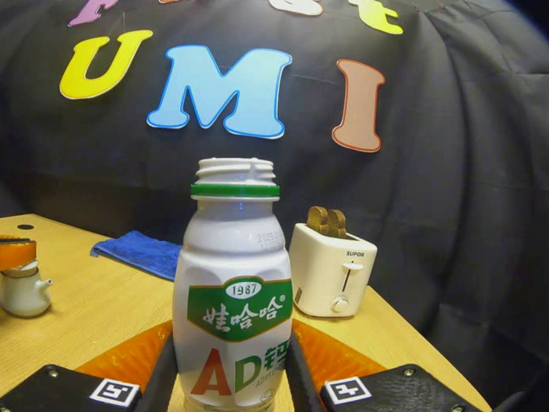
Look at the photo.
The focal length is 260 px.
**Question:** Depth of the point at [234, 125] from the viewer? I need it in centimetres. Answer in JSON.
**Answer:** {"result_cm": 59}

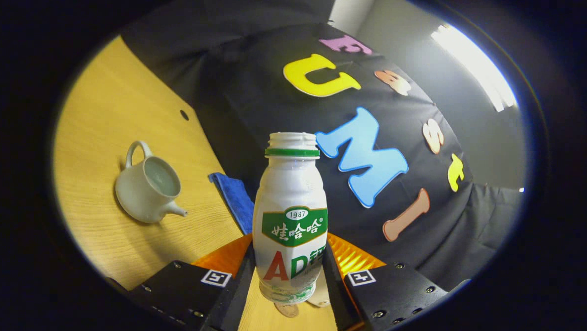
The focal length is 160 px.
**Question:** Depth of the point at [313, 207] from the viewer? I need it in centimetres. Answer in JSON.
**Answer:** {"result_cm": 9}

